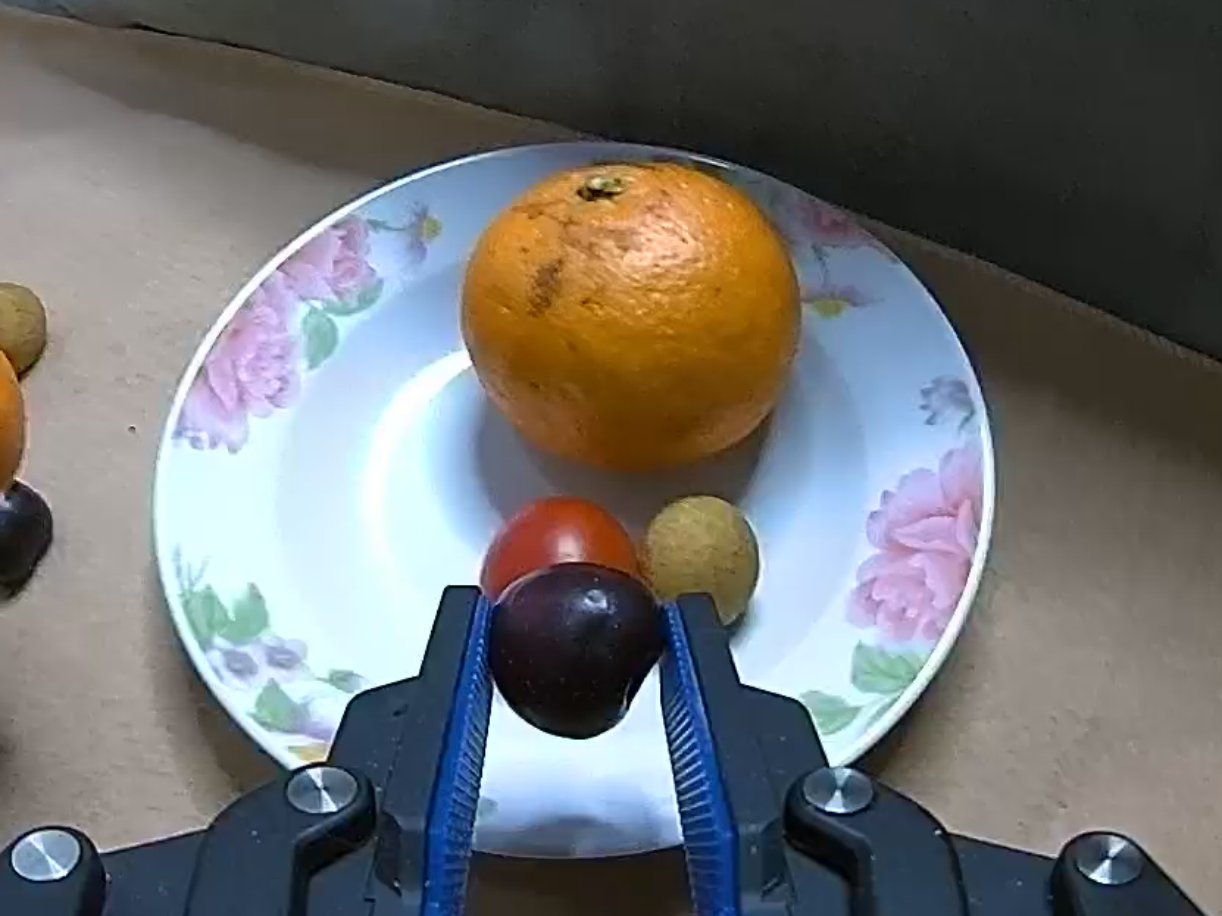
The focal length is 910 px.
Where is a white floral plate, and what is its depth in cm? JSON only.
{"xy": [341, 472], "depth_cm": 20.7}
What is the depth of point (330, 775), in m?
0.080
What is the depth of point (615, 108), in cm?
24.2
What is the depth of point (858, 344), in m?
0.201
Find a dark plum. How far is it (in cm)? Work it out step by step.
Location: (578, 631)
Edge pixels: (523, 717), (614, 569)
Apparent span = sqrt((614 - 523)^2 + (717 - 569)^2) = 174 px
Actual span ≈ 2.2 cm
Depth = focal length * actual span / apparent span = 910 * 2.2 / 174 = 11.5 cm
